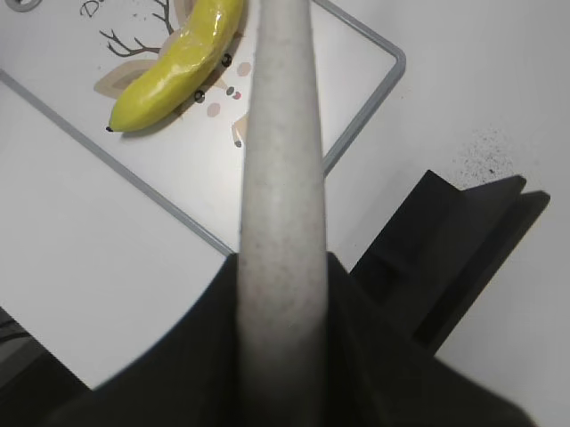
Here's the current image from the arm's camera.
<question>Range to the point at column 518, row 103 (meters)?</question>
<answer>About 0.351 meters.</answer>
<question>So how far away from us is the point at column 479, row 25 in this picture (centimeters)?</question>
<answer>Maybe 35.8 centimeters.</answer>
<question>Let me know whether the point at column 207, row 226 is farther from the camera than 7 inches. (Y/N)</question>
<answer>Y</answer>
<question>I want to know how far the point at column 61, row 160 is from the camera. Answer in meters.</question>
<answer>Roughly 0.394 meters from the viewpoint.</answer>
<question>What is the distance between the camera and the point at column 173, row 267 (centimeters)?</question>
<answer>The depth is 37.6 centimeters.</answer>
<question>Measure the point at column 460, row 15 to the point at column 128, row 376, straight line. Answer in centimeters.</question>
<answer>They're about 38.0 centimeters apart.</answer>
